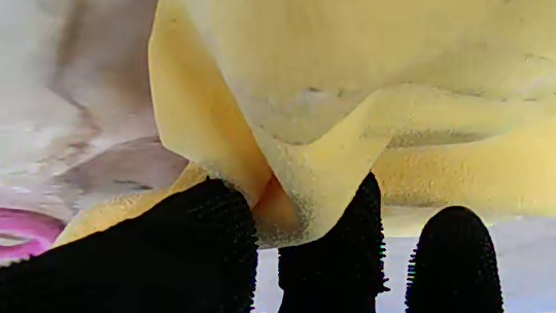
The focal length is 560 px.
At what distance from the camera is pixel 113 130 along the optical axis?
126mm

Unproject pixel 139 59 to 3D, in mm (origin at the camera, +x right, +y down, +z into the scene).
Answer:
(-23, -16, 101)

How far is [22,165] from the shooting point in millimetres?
146

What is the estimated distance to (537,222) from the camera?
8.47 inches

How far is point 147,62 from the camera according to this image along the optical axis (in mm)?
102

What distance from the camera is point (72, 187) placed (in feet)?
0.530

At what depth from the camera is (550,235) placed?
234mm

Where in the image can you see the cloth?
(482, 94)

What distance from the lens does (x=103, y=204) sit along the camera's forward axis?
17.6cm

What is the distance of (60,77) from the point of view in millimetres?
106
